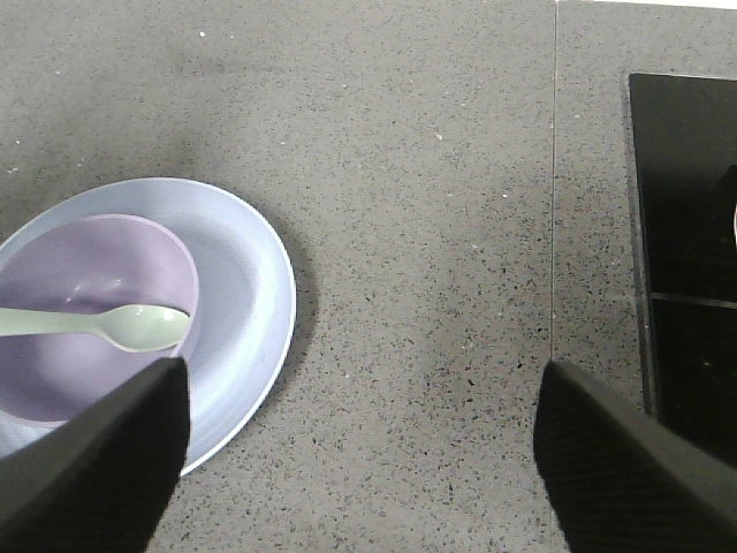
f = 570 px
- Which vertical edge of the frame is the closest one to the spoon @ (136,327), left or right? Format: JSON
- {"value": "left"}
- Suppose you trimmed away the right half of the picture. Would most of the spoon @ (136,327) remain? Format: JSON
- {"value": "yes"}
